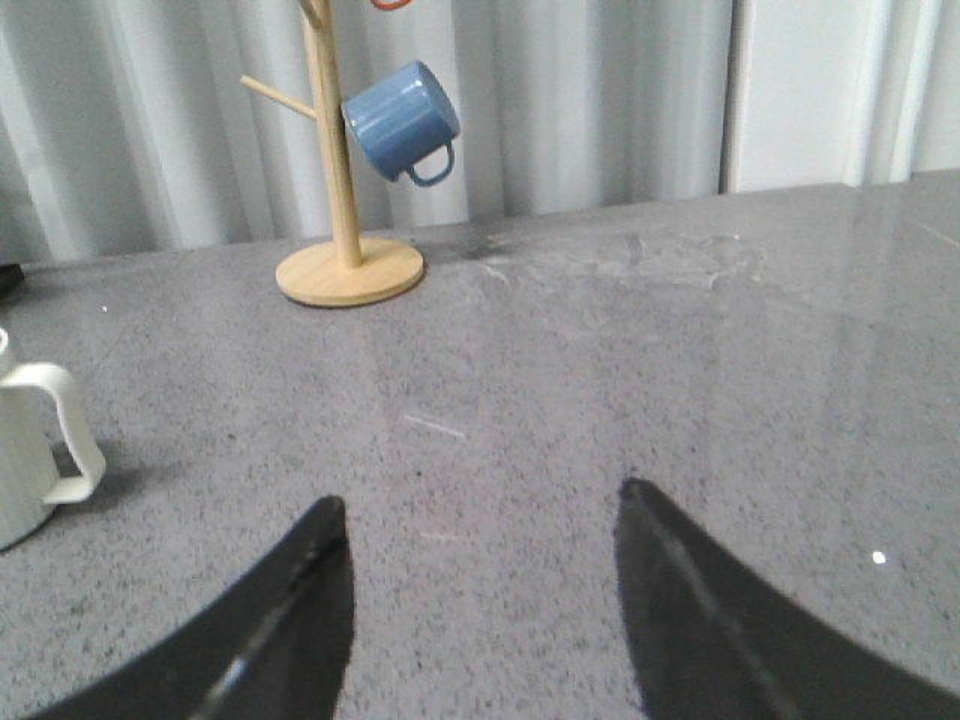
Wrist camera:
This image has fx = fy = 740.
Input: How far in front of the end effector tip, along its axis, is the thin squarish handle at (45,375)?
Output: 0.228 m
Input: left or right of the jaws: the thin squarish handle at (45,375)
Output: left
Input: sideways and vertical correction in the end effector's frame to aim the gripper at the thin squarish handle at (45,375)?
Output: 0.209 m left, 0.068 m down
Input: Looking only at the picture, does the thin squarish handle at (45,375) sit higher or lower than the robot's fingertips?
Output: higher
